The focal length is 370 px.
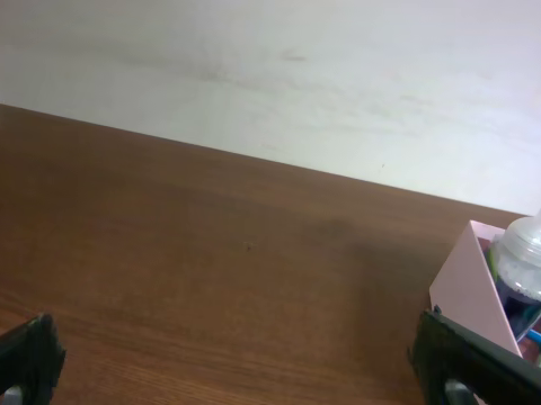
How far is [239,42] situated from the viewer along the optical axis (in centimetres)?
55.5

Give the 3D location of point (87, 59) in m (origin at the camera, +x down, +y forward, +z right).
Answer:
(-0.241, 0.588, -0.307)

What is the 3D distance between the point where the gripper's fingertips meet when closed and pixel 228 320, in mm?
238

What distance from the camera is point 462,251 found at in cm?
36.3

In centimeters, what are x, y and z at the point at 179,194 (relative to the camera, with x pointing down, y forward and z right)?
(-1.1, 49.0, -12.4)

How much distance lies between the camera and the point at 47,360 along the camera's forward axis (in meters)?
0.09

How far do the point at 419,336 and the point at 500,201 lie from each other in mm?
643

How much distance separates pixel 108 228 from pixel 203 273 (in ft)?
0.41

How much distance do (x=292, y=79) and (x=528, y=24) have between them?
31.7 cm

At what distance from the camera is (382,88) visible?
1.866ft

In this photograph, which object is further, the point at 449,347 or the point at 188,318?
the point at 188,318

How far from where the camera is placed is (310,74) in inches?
22.41

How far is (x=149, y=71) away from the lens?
589 millimetres

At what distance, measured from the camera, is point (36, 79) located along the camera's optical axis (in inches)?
24.11

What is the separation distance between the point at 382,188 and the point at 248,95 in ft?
0.89

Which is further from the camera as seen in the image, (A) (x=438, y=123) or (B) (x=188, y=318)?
(A) (x=438, y=123)

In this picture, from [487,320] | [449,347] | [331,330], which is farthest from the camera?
[331,330]

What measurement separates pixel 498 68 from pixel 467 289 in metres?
0.37

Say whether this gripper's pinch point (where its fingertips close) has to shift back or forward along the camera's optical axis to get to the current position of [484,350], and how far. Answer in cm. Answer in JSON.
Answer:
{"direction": "back", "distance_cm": 2.0}

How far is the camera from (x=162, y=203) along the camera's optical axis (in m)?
0.46

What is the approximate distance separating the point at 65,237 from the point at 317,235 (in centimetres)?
29.1

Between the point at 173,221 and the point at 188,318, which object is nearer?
the point at 188,318

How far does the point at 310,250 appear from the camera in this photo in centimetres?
43.8

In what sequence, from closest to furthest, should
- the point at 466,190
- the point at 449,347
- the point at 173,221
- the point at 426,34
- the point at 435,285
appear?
the point at 449,347
the point at 435,285
the point at 173,221
the point at 426,34
the point at 466,190

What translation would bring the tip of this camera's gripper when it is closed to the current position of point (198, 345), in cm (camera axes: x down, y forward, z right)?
(8.2, 19.7, -4.9)

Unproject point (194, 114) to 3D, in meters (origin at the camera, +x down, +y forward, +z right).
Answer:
(-0.151, 0.617, -0.131)

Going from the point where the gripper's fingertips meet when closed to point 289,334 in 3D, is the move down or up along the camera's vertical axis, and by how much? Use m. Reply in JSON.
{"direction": "down", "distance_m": 0.082}
